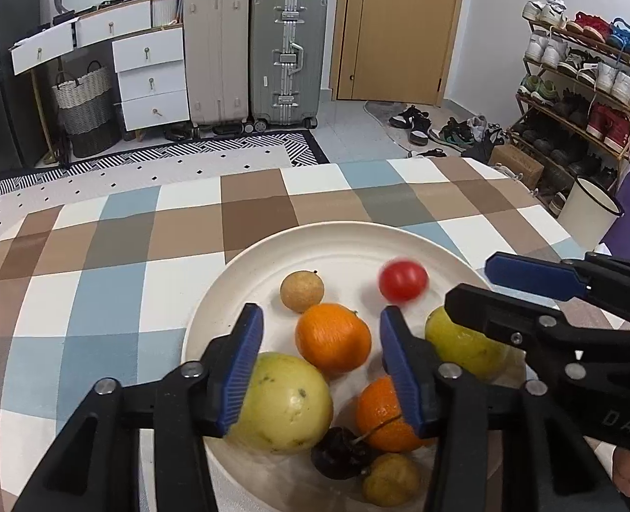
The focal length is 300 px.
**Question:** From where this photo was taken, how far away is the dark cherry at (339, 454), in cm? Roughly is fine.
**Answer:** 14 cm

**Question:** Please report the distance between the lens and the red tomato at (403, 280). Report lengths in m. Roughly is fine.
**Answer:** 0.21 m

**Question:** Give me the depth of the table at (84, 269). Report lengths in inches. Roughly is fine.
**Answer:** 10 in

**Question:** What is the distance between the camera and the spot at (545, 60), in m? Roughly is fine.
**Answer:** 1.02 m

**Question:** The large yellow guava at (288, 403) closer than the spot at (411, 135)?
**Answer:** yes

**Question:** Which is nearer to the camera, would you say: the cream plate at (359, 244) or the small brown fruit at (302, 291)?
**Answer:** the small brown fruit

